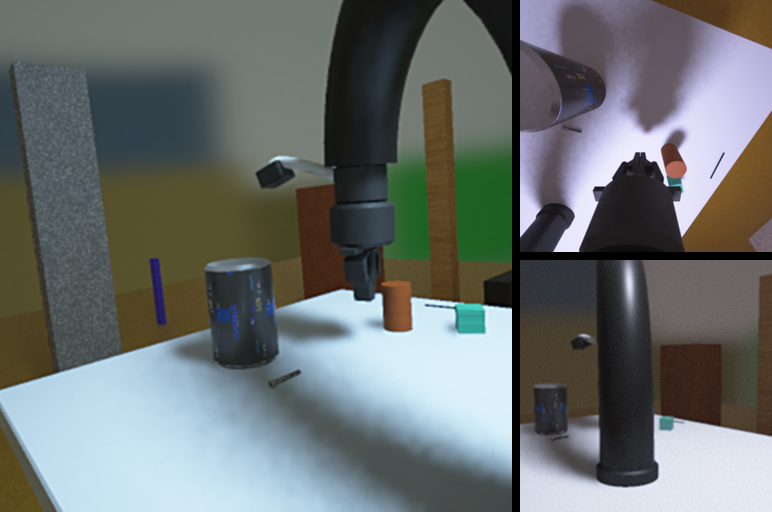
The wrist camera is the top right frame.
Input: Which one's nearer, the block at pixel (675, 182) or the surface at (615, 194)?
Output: the surface at (615, 194)
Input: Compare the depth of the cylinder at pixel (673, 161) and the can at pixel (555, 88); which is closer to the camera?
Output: the can
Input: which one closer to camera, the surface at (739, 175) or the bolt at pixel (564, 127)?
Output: the bolt at pixel (564, 127)
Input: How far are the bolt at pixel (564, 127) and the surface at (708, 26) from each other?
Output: approx. 29.4cm
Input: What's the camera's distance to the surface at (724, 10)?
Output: approx. 65.2cm
